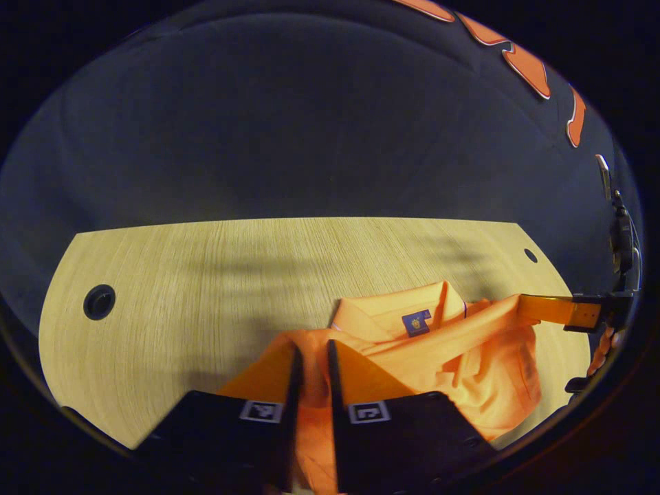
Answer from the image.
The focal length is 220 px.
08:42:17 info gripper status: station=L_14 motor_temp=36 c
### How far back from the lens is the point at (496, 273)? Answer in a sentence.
Measured from the camera, the point at (496, 273) is 30.9 centimetres away.

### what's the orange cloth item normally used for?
wearing on the upper body

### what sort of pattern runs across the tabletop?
light wood grain

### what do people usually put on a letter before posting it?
a stamp

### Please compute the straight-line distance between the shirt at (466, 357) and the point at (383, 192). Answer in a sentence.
The segment joining the shirt at (466, 357) and the point at (383, 192) has a length of 25.9 centimetres.

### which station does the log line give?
the log line gives the station as L_14.

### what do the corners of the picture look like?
black, from the round fisheye view

